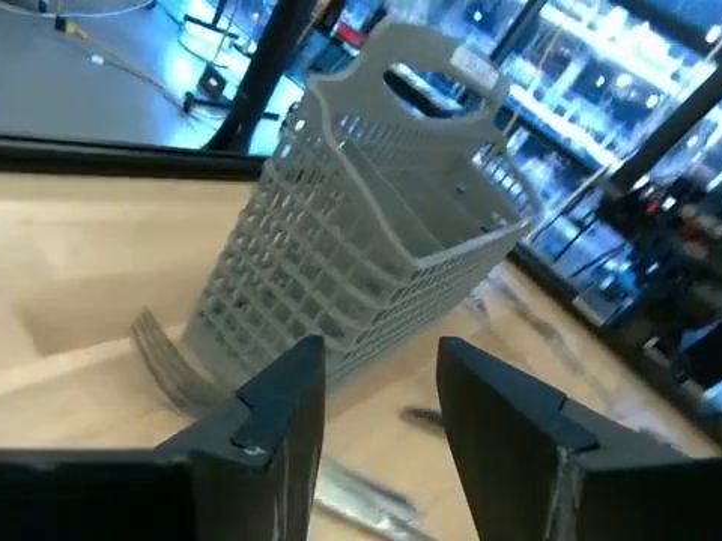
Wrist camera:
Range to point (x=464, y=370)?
0.088 m

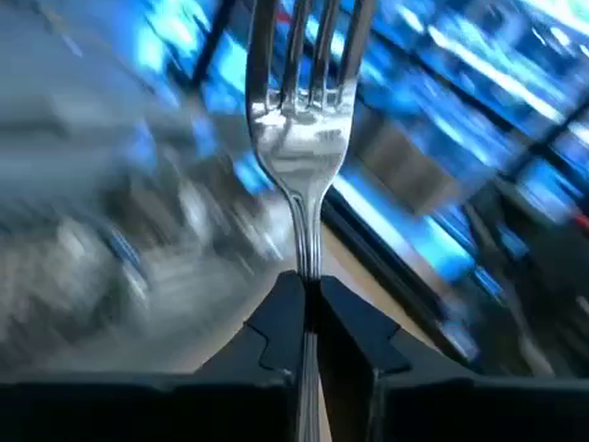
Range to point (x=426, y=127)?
3.075 m

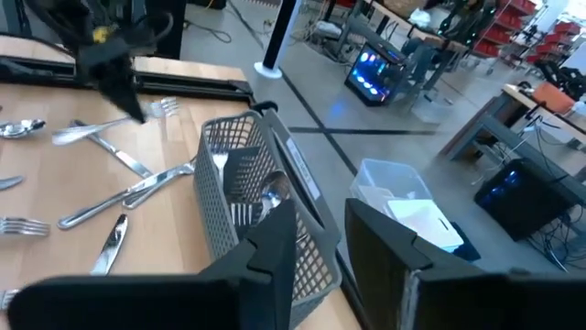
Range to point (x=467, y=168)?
2.917 m

